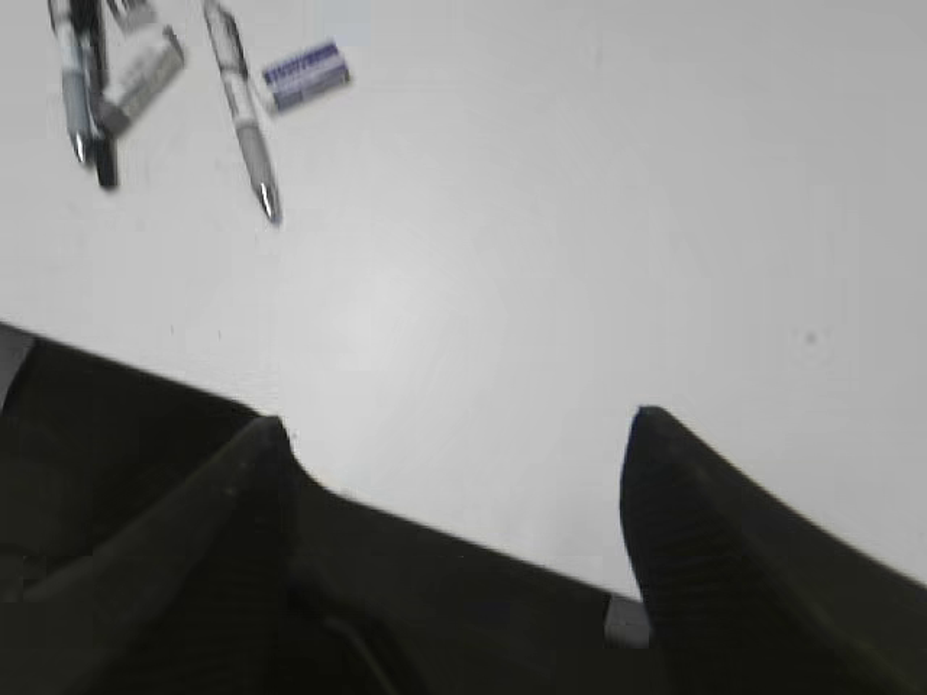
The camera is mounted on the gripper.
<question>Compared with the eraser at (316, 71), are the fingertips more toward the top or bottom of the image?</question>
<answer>bottom</answer>
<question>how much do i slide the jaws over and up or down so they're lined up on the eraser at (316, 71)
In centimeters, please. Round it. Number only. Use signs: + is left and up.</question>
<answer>[7, 4]</answer>
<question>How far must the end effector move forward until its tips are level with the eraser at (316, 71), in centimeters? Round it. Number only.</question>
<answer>29</answer>
